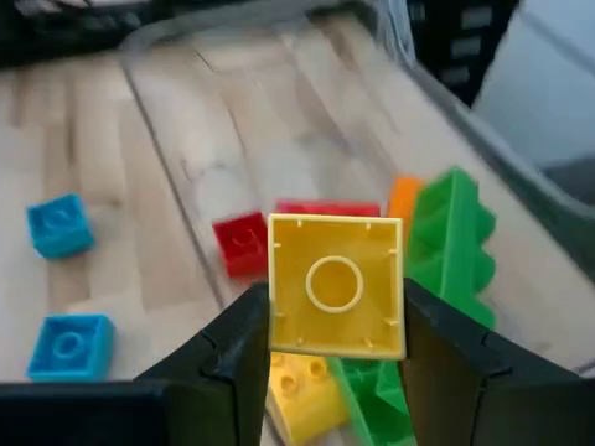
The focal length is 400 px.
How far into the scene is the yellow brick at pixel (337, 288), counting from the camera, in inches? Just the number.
3.7

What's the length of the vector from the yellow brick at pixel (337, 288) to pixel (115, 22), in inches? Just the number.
16.2

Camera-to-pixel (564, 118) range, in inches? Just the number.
60.2

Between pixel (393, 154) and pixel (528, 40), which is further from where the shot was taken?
pixel (528, 40)

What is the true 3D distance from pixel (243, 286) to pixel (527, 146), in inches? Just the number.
58.2

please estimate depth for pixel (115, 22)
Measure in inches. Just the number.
15.5

